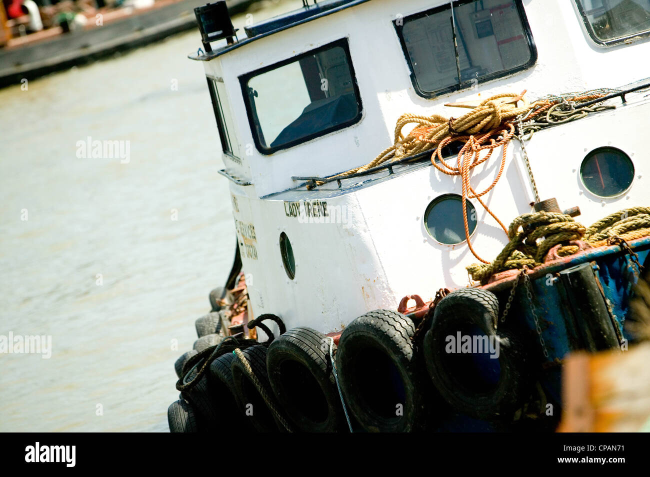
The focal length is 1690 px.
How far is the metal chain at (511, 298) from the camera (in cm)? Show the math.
Edges: (525, 267), (499, 322)
True span ≈ 35.2 cm
Apparent span = √((525 - 499)² + (322 - 267)²) = 61 px
Distance = focal length · true span / apparent span = 1690 · 35.2 / 61 = 975.2 cm
